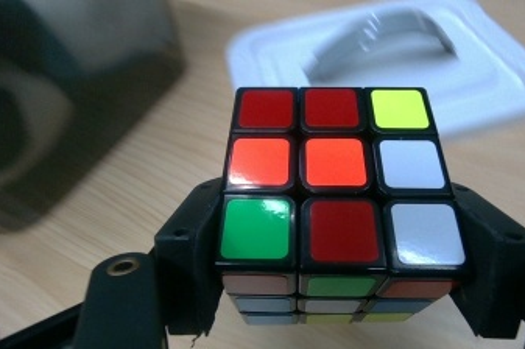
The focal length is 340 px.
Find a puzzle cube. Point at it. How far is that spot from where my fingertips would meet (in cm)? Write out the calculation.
Where the fingertips would meet: at (322, 206), depth ≈ 11.2 cm
Puzzle cube: at (343, 253), depth ≈ 7.3 cm
Forward = object depth - fingertip depth = 7.3 - 11.2 = -3.9 cm
Right of the fingertips ≈ 0.2 cm
Down from the fingertips ≈ 0.8 cm
Straight-line distance = √(forward² + right² + down²) = √((-3.9)² + 0.2² + 0.8²) = 4.0 cm
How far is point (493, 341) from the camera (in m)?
0.165
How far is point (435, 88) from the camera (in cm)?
27.0
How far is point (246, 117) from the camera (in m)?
0.095
